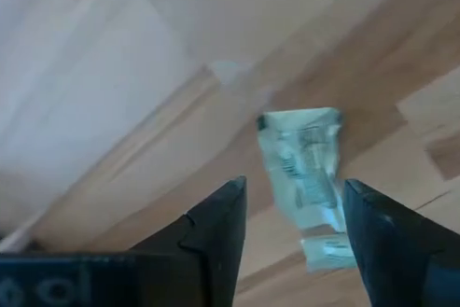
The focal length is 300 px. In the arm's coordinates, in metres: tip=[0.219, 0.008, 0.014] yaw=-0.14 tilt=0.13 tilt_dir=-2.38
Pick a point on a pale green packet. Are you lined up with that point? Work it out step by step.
Pale green packet: pixel (298, 135)
Where the gripper would land: (299, 165)
Error right in the picture ≈ -0.001 m
Error up in the picture ≈ 0.014 m
Picture right, in the arm's axes = (cos(yaw), sin(yaw)) = (cos(-0.14), sin(-0.14)) = (0.990, -0.140)
Picture up, in the arm's axes = (-sin(yaw), cos(yaw)) = (0.140, 0.990)
Move = error right × picture right + error up × picture up = -0.001 × (0.990, -0.140) + 0.014 × (0.140, 0.990) = (0.001, 0.014) m
Target = tip + move = (0.219, 0.008) + (0.001, 0.014) = (0.220, 0.022) m
Distance to move = √(0.001² + 0.014²) = 0.014 m
Lined up (within 0.02 m)? 0.014 < 0.02, so yes
